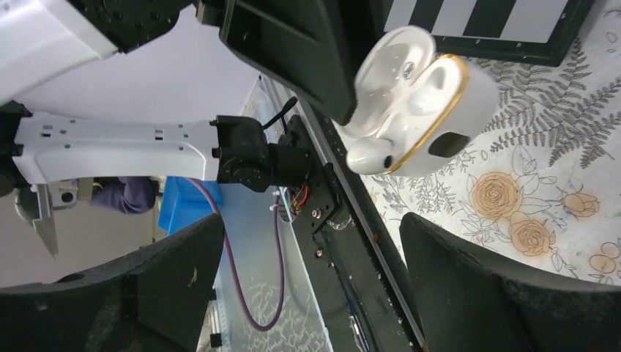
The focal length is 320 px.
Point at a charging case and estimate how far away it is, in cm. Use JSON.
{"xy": [428, 98], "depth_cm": 11.7}
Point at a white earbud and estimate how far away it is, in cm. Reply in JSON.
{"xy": [369, 154], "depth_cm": 12.2}
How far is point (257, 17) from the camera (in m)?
0.16
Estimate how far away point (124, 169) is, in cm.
35.9
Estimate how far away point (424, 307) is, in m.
0.12
